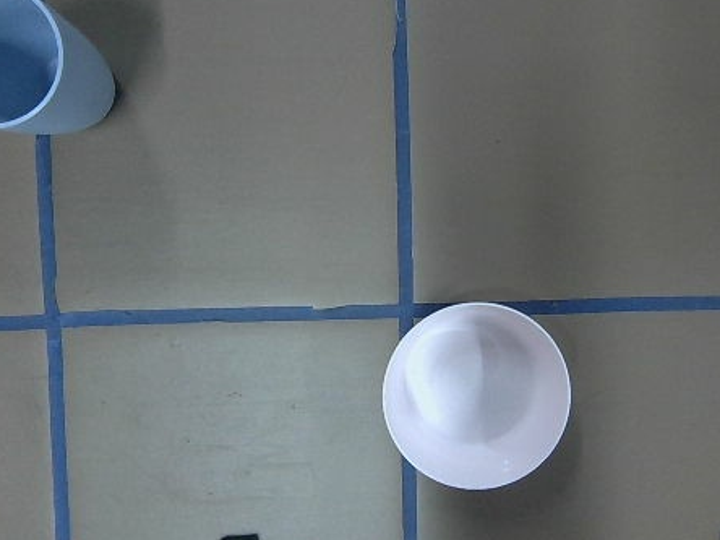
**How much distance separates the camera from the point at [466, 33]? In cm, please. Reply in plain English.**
Estimated at 50.3 cm.

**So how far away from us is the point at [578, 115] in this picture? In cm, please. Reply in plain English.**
50.0 cm, roughly.

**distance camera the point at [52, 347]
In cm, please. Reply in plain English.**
Around 53.3 cm.

